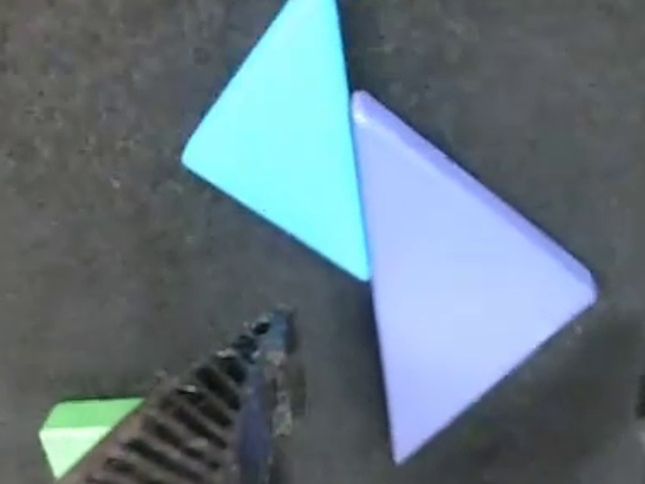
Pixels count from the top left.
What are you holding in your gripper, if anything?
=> Nothing that can be seen.
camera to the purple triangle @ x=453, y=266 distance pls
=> 12.4 centimeters
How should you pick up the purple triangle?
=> Grip it across its flat sides, away from the pointed corners, so it doesn't twist or slip.
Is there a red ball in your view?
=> No, there's no red ball.
